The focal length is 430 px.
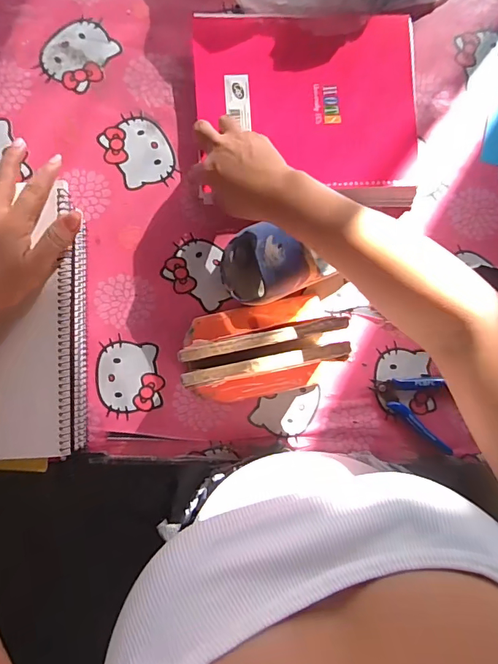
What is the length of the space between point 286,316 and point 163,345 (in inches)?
5.65

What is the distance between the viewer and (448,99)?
0.531 metres

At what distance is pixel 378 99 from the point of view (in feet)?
1.613

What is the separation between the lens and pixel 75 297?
0.442 m

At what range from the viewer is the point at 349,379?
50.4 cm

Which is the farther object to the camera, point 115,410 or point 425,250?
point 115,410

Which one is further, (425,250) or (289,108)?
(289,108)

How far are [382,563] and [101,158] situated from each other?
18.96 inches

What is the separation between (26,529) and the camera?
0.433m

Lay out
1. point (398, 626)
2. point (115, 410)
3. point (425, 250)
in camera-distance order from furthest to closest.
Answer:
point (115, 410) > point (425, 250) > point (398, 626)

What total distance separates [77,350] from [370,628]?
0.355 metres

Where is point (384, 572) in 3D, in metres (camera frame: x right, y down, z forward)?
(0.071, 0.126, 0.227)

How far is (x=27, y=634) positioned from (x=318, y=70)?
65.2 centimetres

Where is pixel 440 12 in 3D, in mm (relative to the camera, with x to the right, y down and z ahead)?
(236, -394, 533)

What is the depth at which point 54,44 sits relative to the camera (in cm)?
49.6

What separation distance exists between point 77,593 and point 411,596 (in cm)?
37.6

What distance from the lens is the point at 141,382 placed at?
0.487m

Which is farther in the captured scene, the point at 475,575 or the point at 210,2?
the point at 210,2

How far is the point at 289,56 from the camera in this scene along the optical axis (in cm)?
48.8

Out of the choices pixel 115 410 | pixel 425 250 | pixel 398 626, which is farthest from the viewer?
pixel 115 410

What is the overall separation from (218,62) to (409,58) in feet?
0.731

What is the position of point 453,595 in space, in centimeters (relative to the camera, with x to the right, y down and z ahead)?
(9.9, 12.7, 20.8)

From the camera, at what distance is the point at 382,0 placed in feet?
1.642
